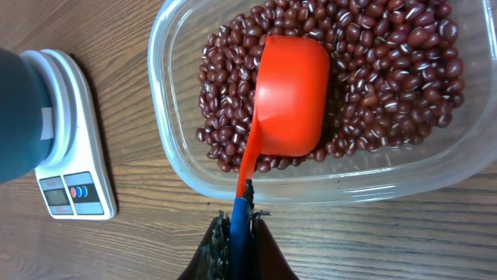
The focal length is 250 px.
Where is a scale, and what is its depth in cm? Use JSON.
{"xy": [71, 172], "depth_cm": 31.1}
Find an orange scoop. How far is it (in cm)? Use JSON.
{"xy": [293, 69], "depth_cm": 10.8}
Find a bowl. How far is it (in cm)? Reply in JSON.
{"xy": [460, 140], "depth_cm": 13.6}
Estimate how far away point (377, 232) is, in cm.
16.3
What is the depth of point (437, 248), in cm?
14.8
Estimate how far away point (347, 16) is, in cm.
11.9
